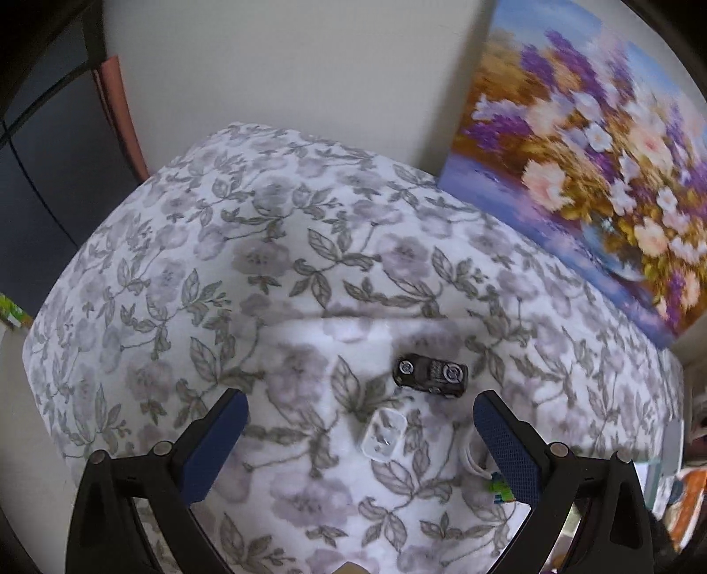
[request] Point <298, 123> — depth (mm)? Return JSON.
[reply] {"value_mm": 445}
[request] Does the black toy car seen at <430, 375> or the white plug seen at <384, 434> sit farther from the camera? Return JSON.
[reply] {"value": "black toy car"}
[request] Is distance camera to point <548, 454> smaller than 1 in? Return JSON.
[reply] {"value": false}
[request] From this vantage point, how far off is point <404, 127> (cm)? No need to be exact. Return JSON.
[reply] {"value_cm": 38}
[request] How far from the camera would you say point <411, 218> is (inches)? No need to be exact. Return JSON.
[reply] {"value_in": 14}
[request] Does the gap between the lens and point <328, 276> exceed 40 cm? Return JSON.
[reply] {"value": false}
